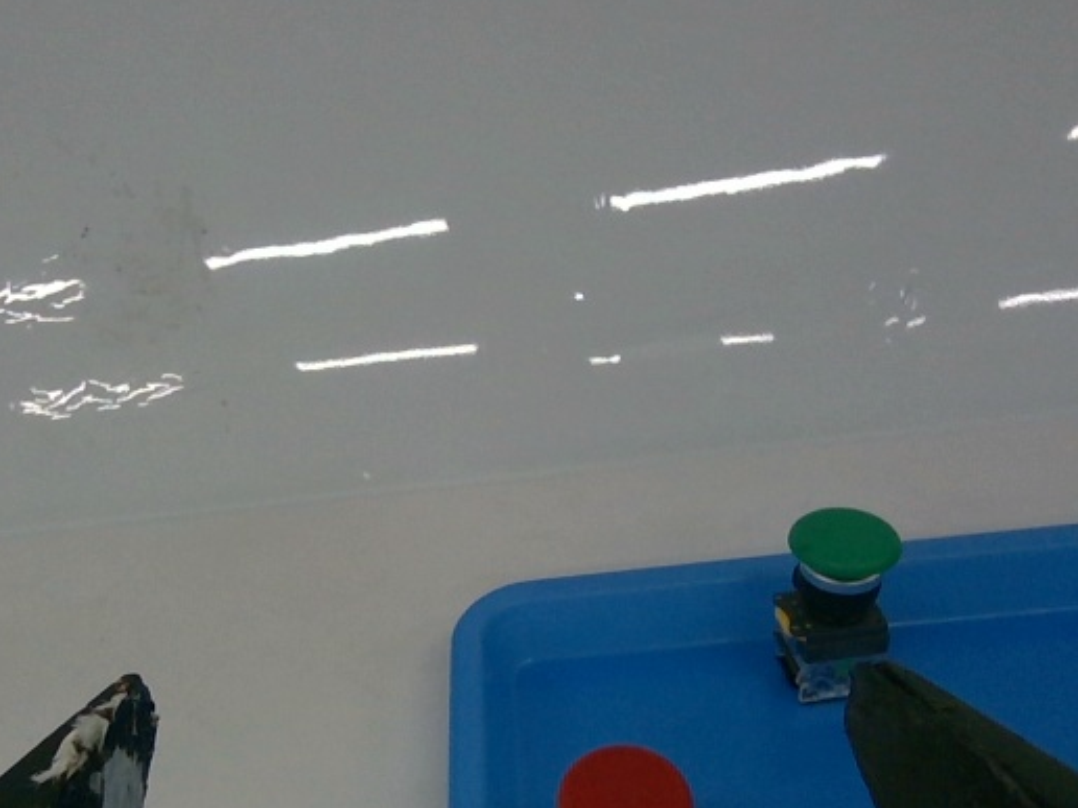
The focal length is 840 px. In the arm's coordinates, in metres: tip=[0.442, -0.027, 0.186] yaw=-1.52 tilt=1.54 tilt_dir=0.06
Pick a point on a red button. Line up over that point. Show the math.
Red button: at (625, 798)
Going straight down, the gripper lands: below the picture
Error right in the picture ~ 0.026 m
Error up in the picture ~ 0.083 m
Picture right, in the arm's axes = (cos(yaw), sin(yaw)) = (cos(-1.52), sin(-1.52)) = (0.051, -0.999)
Picture up, in the arm's axes = (-sin(yaw), cos(yaw)) = (0.999, 0.051)
Move = error right * picture right + error up * picture up = 0.026 * (0.051, -0.999) + 0.083 * (0.999, 0.051) = (0.084, -0.022) m
Goal = tip + move = (0.442, -0.027) + (0.084, -0.022) = (0.526, -0.049) m
Length of the move = sqrt(0.084**2 + (-0.022)**2) = 0.087 m
Lined up before the move (within 0.02 m)? 0.087 >= 0.02, so no
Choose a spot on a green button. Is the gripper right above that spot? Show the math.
Green button: at (847, 543)
Going straight down, the gripper lands: below the picture
Error right in the picture ~ 0.127 m
Error up in the picture ~ 0.180 m
Picture right, in the arm's axes = (cos(yaw), sin(yaw)) = (cos(-1.52), sin(-1.52)) = (0.051, -0.999)
Picture up, in the arm's axes = (-sin(yaw), cos(yaw)) = (0.999, 0.051)
Move = error right * picture right + error up * picture up = 0.127 * (0.051, -0.999) + 0.180 * (0.999, 0.051) = (0.186, -0.118) m
Goal = tip + move = (0.442, -0.027) + (0.186, -0.118) = (0.628, -0.145) m
Length of the move = sqrt(0.186**2 + (-0.118)**2) = 0.220 m
Lined up (within 0.02 m)? 0.220 >= 0.02, so no
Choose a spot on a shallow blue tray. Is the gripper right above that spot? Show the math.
Shallow blue tray: at (569, 667)
Going straight down, the gripper lands: below the picture
Error right in the picture ~ 0.023 m
Error up in the picture ~ 0.208 m
Picture right, in the arm's axes = (cos(yaw), sin(yaw)) = (cos(-1.52), sin(-1.52)) = (0.051, -0.999)
Picture up, in the arm's axes = (-sin(yaw), cos(yaw)) = (0.999, 0.051)
Move = error right * picture right + error up * picture up = 0.023 * (0.051, -0.999) + 0.208 * (0.999, 0.051) = (0.209, -0.012) m
Goal = tip + move = (0.442, -0.027) + (0.209, -0.012) = (0.651, -0.039) m
Length of the move = sqrt(0.209**2 + (-0.012)**2) = 0.209 m
Lined up (within 0.02 m)? 0.209 >= 0.02, so no
